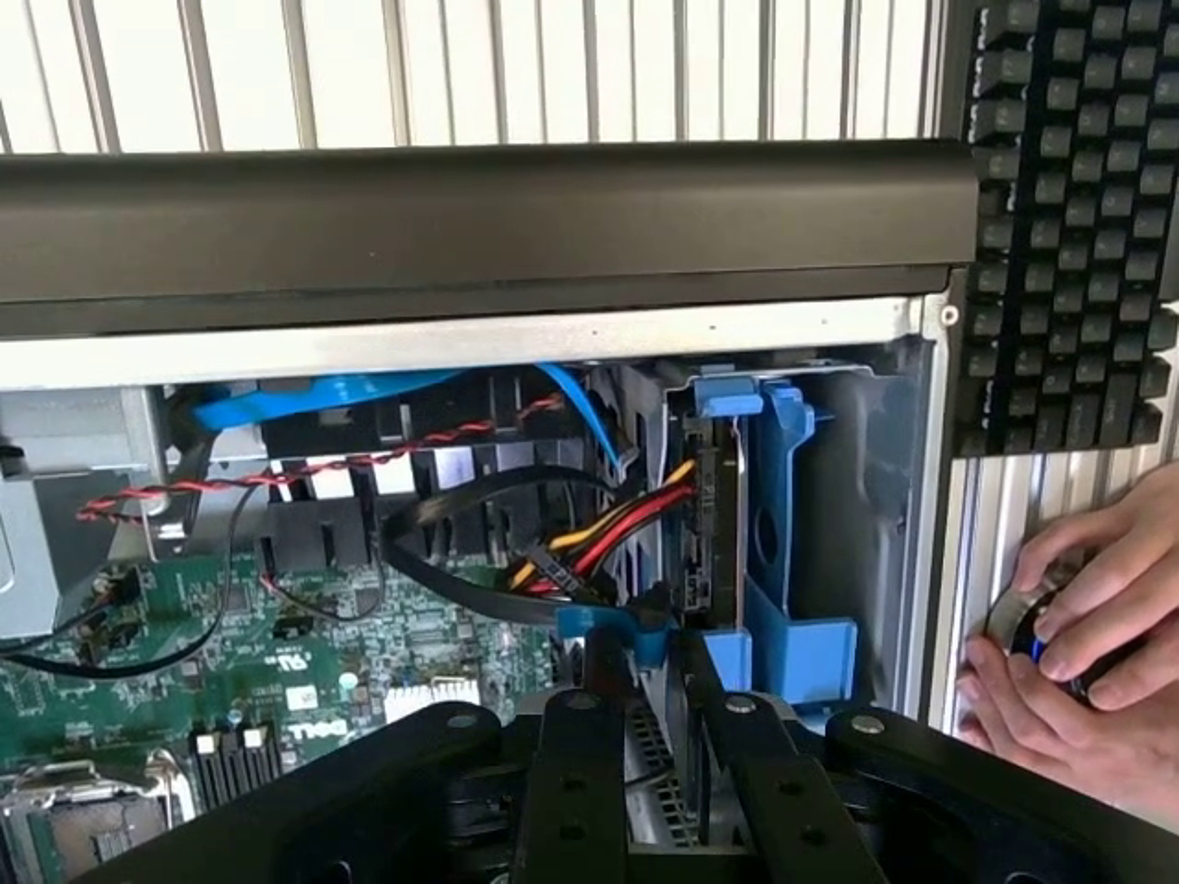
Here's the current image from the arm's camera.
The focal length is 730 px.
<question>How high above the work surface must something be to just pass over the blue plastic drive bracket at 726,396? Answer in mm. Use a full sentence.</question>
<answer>The top of the blue plastic drive bracket at 726,396 is 168 mm above the work surface.</answer>
